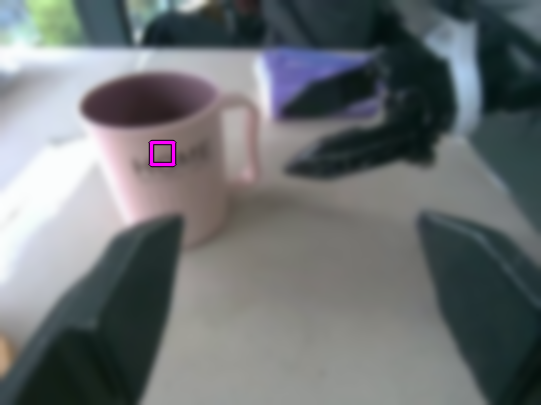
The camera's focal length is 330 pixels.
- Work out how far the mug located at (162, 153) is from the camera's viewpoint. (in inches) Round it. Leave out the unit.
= 7
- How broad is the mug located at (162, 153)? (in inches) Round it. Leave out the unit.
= 4
